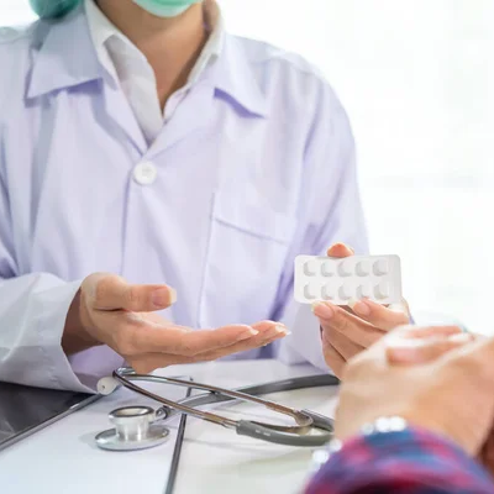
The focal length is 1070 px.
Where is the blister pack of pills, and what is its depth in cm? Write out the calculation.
Pixel: (347, 279)
Endpoints: (294, 279), (401, 279)
Apparent size = 401 - 294 = 107 px
Actual size ≈ 8.7 cm
Depth = focal length · actual size / apparent size = 1070 · 8.7 / 107 = 87.0 cm
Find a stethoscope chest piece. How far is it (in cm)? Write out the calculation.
Pixel: (132, 430)
Endpoints: (96, 436), (166, 427)
Apparent size = √((166 - 96)² + (436 - 427)²) = 71 px
Actual size ≈ 4.9 cm
Depth = focal length · actual size / apparent size = 1070 · 4.9 / 71 = 73.8 cm
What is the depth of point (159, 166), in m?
1.11
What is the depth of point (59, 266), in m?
1.09
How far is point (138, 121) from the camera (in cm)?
113.7
